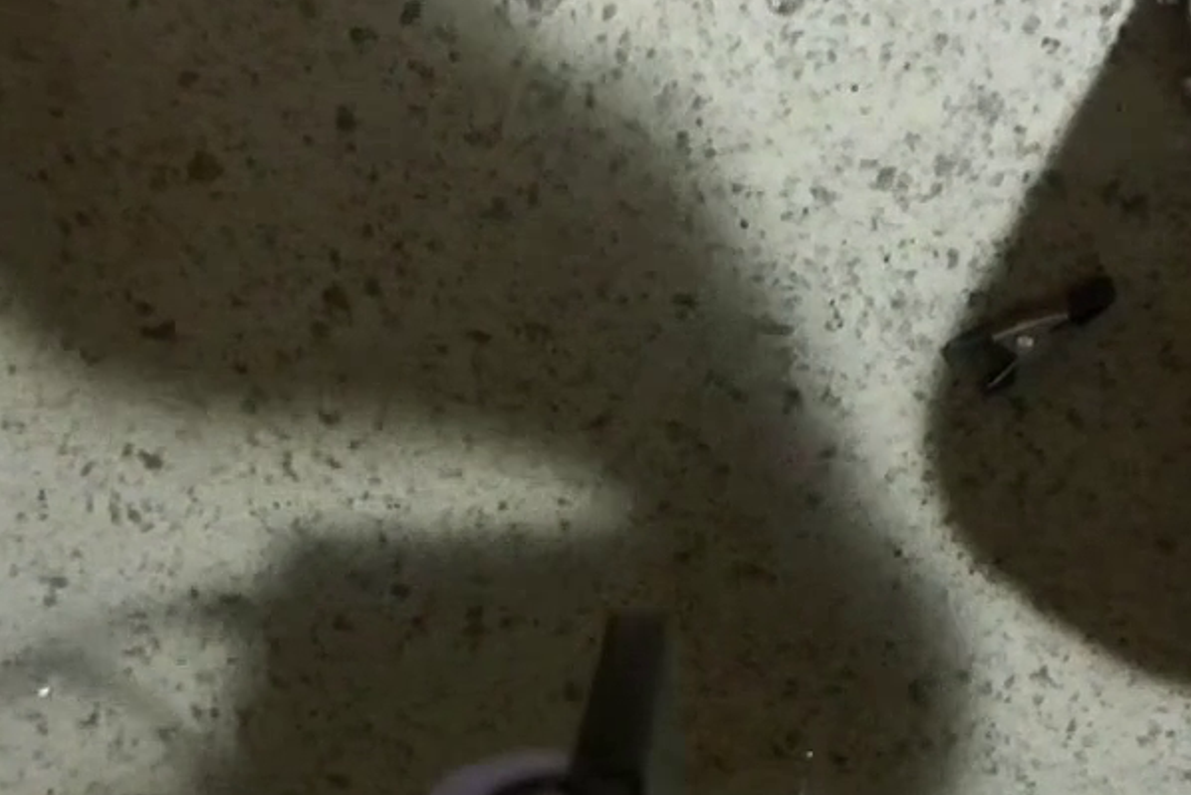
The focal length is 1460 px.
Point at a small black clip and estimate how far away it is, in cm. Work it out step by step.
Position in the image: (1006, 341)
Opposite edges: (980, 363), (1091, 275)
Size in the image = sqrt((1091 - 980)**2 + (363 - 275)**2) = 142 px
Actual size ~ 4.6 cm
Depth = focal length * actual size / size in the image = 1460 * 4.6 / 142 = 47.3 cm
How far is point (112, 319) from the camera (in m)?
0.512
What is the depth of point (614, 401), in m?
0.509
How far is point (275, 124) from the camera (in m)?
0.480
